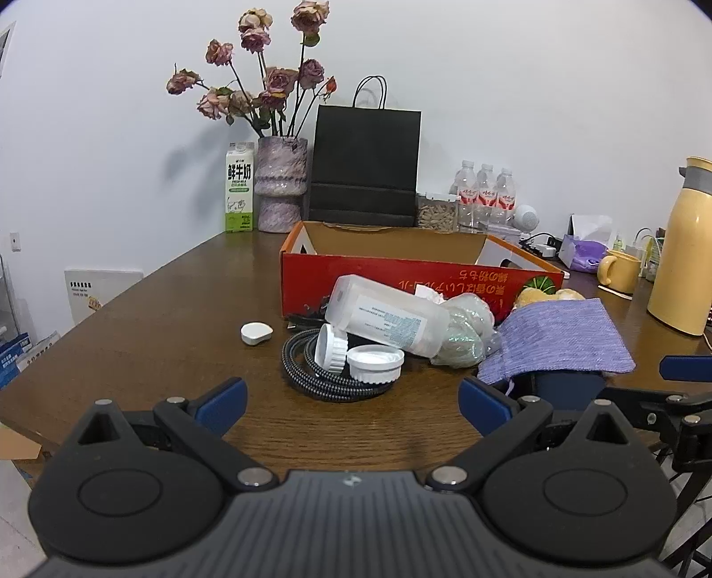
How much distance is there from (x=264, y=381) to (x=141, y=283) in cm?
31.7

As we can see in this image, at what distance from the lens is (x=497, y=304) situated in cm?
35.5

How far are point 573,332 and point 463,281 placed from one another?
0.14 metres

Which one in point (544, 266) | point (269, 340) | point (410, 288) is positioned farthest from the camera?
point (544, 266)

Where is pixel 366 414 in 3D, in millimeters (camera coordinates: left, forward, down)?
(-9, 219, 80)

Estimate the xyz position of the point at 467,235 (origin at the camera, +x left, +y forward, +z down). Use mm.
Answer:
(-202, 558, -110)

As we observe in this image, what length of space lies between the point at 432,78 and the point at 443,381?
861 mm

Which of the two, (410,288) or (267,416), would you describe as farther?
(410,288)

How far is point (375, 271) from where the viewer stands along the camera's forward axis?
328 millimetres

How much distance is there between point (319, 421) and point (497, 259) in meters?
0.42

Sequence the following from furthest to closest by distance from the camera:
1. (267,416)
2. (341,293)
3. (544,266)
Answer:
1. (544,266)
2. (341,293)
3. (267,416)

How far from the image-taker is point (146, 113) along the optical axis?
773 millimetres

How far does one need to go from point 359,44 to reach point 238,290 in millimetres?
778

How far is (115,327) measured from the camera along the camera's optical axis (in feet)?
0.98

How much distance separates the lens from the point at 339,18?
69.4cm

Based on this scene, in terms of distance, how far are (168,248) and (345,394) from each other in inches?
37.01

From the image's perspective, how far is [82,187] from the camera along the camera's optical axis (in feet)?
2.75

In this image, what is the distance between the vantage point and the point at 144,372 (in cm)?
23.5

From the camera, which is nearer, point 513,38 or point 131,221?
point 513,38

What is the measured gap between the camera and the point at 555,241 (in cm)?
87.7

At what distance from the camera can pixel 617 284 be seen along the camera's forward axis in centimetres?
56.2

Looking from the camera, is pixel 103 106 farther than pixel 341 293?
Yes

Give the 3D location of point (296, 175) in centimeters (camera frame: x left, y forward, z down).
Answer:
(14.0, 76.3, -29.7)
